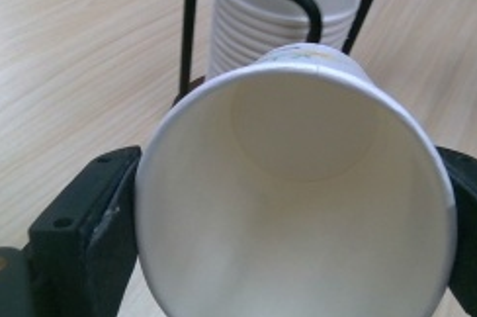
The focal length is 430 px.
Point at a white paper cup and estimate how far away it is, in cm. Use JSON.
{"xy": [294, 200], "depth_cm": 14.5}
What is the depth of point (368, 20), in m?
0.428
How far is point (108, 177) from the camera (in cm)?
8.1
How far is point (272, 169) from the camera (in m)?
0.162
